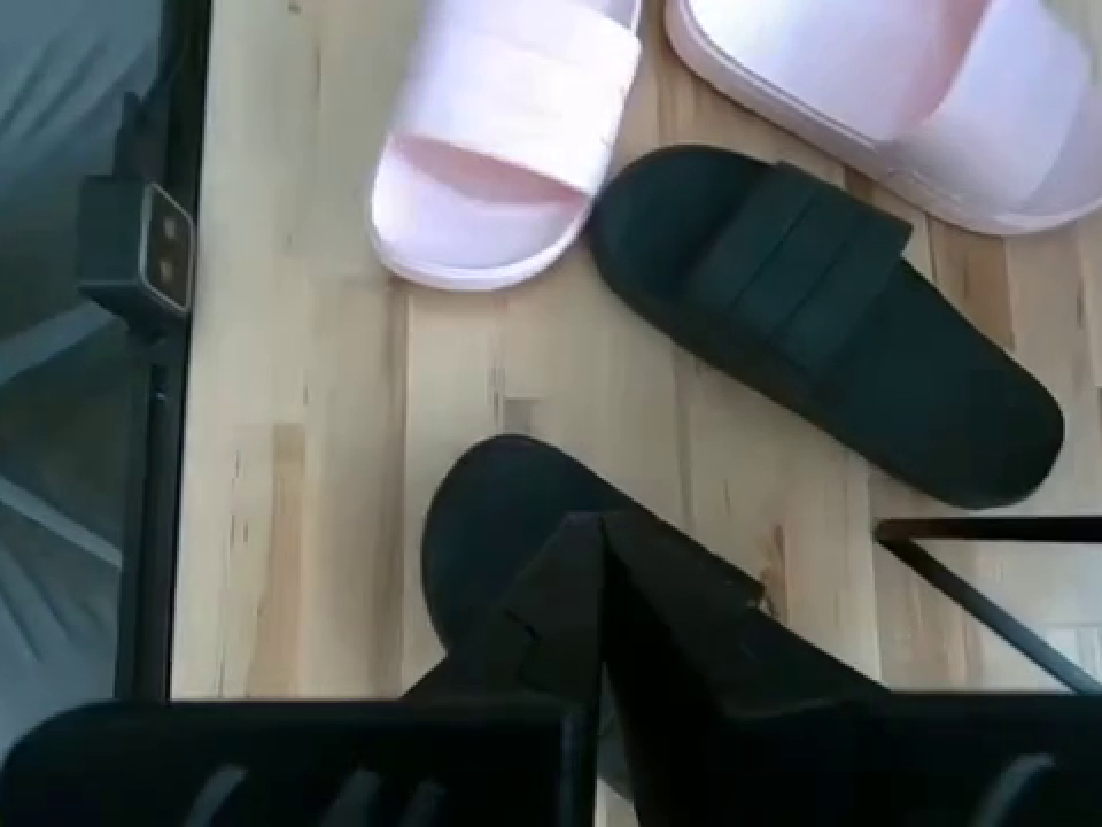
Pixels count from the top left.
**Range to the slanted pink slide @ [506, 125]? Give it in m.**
0.305

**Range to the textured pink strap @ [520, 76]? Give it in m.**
0.303

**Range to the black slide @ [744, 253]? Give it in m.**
0.320

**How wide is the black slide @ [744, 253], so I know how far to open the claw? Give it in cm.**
9.2

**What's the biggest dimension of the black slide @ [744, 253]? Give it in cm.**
24.0

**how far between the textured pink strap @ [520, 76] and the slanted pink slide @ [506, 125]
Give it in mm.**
20

